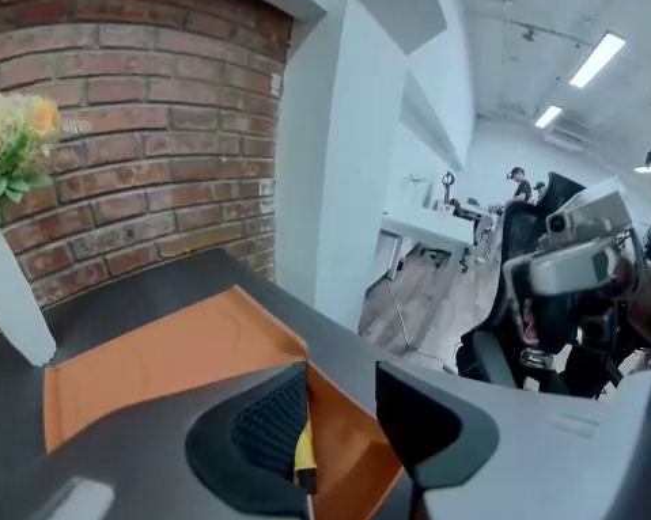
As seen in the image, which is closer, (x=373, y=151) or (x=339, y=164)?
(x=339, y=164)

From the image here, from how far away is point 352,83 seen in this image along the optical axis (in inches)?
17.26

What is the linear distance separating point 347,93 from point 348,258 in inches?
20.88

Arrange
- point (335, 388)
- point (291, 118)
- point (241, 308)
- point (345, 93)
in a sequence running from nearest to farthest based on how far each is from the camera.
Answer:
point (335, 388) < point (241, 308) < point (345, 93) < point (291, 118)

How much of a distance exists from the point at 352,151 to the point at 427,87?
0.86 m

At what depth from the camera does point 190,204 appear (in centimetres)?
44.0

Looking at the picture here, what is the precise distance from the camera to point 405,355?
122.6cm

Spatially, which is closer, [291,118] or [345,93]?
[345,93]

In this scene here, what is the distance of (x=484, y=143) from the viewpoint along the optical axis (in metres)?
3.51

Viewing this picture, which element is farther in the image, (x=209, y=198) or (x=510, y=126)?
(x=510, y=126)

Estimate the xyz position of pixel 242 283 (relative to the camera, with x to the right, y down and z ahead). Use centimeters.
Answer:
(-16.8, 4.6, 40.2)

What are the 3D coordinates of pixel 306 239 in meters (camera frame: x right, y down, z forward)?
(-0.057, -0.061, 0.606)

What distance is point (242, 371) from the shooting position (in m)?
0.16

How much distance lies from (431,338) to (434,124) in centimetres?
171.0

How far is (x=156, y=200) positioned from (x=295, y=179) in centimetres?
34.8

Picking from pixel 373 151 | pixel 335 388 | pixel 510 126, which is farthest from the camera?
pixel 510 126

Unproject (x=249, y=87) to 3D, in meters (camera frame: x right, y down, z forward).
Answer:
(-0.199, -0.437, 0.423)

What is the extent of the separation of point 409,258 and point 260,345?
103.27 inches

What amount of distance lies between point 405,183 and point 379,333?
119.8cm

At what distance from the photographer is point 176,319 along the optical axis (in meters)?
0.20

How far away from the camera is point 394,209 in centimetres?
128.6

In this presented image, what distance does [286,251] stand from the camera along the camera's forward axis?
2.231 feet

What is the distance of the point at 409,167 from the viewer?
151.9cm
